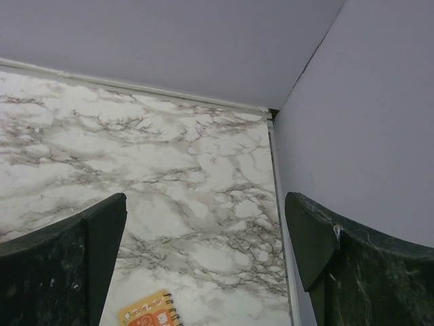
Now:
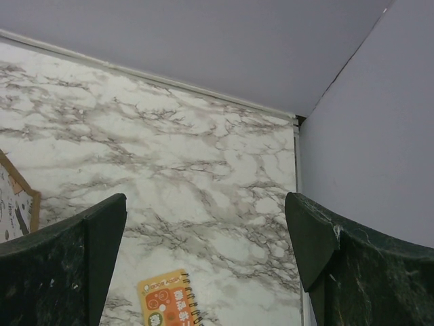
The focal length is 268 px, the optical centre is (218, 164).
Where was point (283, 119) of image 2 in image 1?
[255, 115]
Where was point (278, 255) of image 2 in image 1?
[262, 259]
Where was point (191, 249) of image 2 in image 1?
[172, 266]
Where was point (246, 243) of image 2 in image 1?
[229, 251]
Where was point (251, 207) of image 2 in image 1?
[231, 212]
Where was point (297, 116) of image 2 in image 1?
[270, 109]
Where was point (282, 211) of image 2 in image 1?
[263, 213]
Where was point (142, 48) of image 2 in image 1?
[97, 54]
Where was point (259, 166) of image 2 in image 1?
[235, 167]
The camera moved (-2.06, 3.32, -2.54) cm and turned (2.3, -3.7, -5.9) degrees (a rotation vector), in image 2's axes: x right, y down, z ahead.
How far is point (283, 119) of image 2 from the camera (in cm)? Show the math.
In image 1: (255, 115)
Lens distortion: small
Without the rotation = (255, 115) rotated by (-2.3, 3.7, 5.9) degrees = (277, 130)
Disparity in y = 130 - 119 = 11 px
Pixels from centre = 130 - 164 = -34 px
Depth = (focal length * move down - pixels from centre * move ahead) / disparity = (268 * 3.32 - (-34) * (-2.54)) / 11 = (889.76 - 86.36) / 11 = 803.4 / 11 = 73.0 cm
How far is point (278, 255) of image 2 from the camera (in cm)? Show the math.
In image 1: (262, 259)
Lens distortion: small
Without the rotation = (262, 259) rotated by (-2.3, 3.7, 5.9) degrees = (270, 278)
Disparity in y = 278 - 255 = 23 px
Pixels from centre = 278 - 164 = 114 px
Depth = (focal length * move down - pixels from centre * move ahead) / disparity = (268 * 3.32 - 114 * (-2.54)) / 23 = (889.76 - (-289.56)) / 23 = 1179.32 / 23 = 51.3 cm
